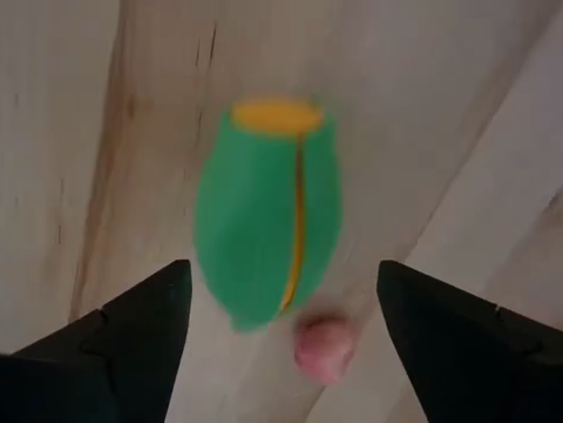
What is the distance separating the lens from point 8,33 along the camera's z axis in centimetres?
11.8

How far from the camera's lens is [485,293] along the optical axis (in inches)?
7.75

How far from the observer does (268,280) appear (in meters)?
0.137

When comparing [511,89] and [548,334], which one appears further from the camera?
[511,89]

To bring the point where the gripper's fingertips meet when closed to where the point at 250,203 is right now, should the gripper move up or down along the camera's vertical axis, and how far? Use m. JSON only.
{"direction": "up", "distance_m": 0.023}

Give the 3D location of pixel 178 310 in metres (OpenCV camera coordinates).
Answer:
(-0.025, 0.024, 0.090)

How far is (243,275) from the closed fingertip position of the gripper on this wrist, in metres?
0.030

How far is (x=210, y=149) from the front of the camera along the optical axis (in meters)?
0.145

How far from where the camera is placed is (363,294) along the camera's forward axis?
187 mm

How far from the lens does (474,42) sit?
5.58 inches

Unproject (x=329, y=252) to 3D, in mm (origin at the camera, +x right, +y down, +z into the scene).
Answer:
(19, 17, 158)

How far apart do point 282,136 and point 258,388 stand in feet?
0.484

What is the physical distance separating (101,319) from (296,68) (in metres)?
0.106

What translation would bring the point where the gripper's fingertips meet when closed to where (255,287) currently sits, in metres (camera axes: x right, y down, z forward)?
(-0.011, 0.007, 0.027)

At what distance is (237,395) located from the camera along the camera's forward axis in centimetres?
20.8

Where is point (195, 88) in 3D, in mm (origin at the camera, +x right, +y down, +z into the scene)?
(-31, -44, 135)

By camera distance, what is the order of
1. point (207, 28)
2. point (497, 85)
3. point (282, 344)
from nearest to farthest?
point (207, 28)
point (497, 85)
point (282, 344)

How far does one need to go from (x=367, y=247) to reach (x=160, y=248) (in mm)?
92

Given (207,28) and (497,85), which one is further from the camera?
(497,85)

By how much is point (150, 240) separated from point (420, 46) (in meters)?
0.129

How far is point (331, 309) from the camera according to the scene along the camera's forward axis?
189 mm

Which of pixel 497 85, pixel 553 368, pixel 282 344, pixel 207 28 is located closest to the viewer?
pixel 553 368

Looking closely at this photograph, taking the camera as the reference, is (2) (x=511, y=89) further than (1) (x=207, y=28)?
Yes

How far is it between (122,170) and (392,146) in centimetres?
10.7

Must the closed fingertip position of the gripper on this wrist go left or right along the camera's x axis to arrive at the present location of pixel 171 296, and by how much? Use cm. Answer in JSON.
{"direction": "left", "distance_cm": 2.6}

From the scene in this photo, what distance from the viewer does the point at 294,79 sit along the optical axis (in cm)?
13.8

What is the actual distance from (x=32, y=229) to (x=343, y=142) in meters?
0.132
